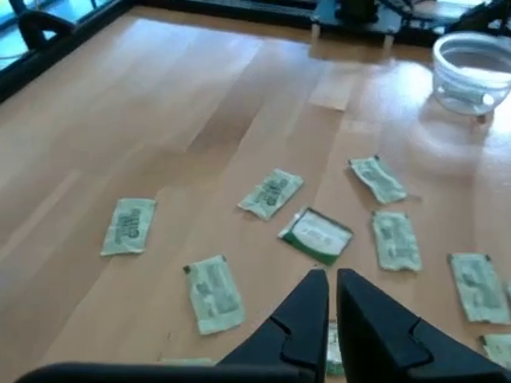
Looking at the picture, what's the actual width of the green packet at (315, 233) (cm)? Measured across, the green packet at (315, 233) comes to 5.0 cm.
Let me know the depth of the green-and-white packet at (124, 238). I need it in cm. Relative to the camera, the green-and-white packet at (124, 238) sits at a depth of 31.8 cm.
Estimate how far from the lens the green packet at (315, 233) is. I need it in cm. The green packet at (315, 233) sits 32.4 cm from the camera.
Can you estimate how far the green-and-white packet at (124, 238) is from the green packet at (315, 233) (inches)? Between the green packet at (315, 233) and the green-and-white packet at (124, 238), the distance is 6.2 in.
